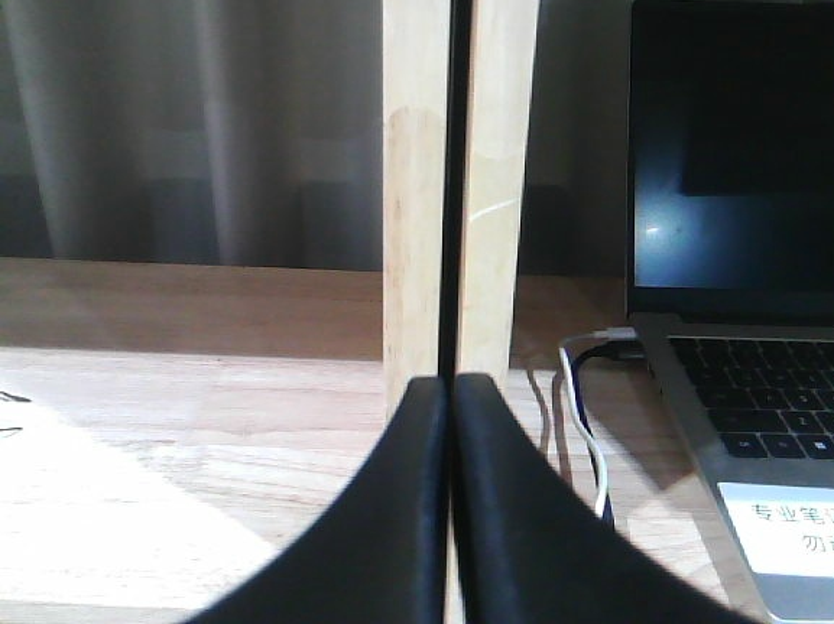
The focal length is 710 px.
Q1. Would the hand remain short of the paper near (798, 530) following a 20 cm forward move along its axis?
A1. no

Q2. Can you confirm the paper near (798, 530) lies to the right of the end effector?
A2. yes

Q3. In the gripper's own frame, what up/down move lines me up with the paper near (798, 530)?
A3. down by 15.6 cm

